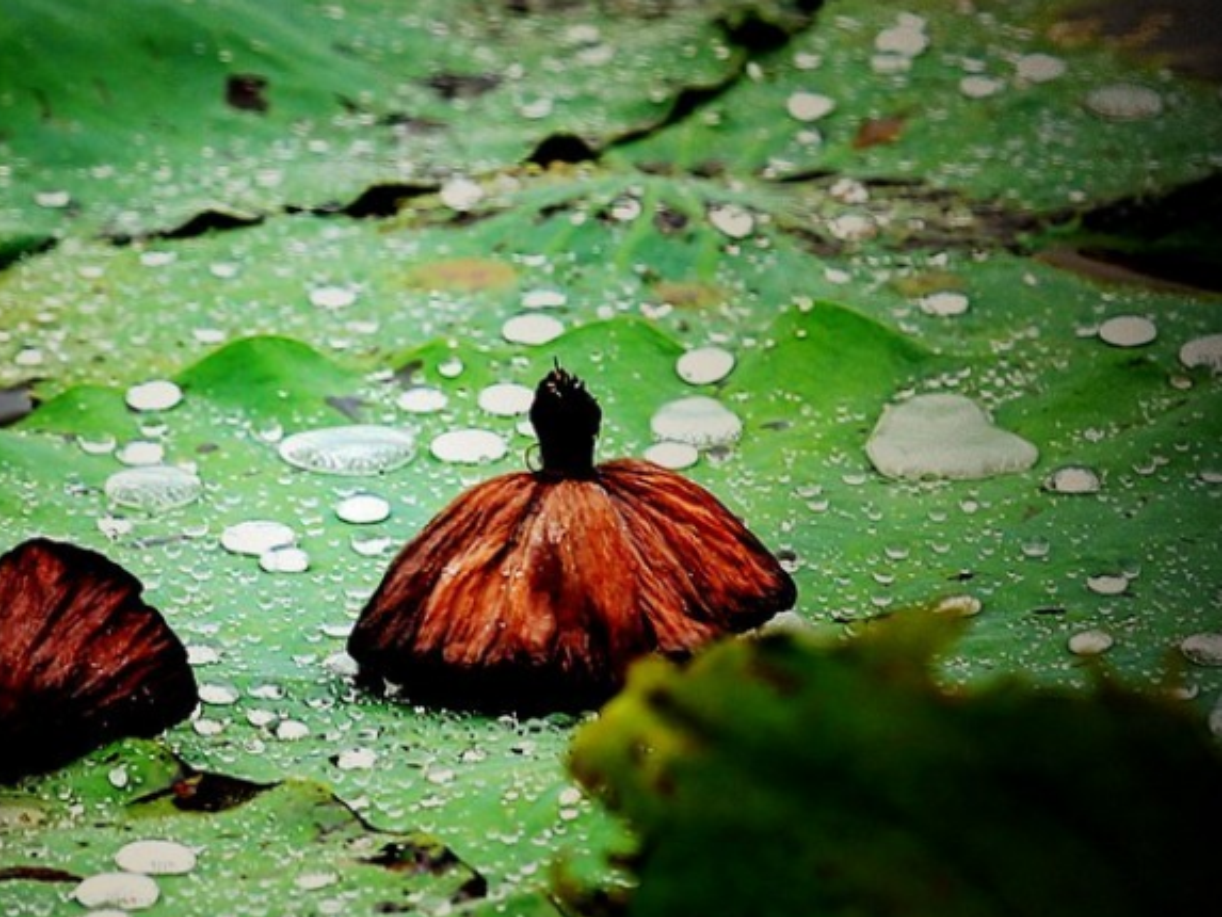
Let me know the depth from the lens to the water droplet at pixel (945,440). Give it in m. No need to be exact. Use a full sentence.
The image puts the water droplet at pixel (945,440) at a depth of 0.83 metres.
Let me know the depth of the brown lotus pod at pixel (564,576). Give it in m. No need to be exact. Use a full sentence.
The image puts the brown lotus pod at pixel (564,576) at a depth of 0.73 metres.
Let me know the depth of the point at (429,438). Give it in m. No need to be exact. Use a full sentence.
The image puts the point at (429,438) at a depth of 0.85 metres.
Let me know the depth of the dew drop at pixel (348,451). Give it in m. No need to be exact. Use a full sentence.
The image puts the dew drop at pixel (348,451) at a depth of 0.84 metres.
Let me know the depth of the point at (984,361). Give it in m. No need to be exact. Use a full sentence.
The image puts the point at (984,361) at a depth of 0.87 metres.
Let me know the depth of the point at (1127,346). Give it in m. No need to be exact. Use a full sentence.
The image puts the point at (1127,346) at a depth of 0.87 metres.
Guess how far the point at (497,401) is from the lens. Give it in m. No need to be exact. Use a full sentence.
The image puts the point at (497,401) at a depth of 0.87 metres.
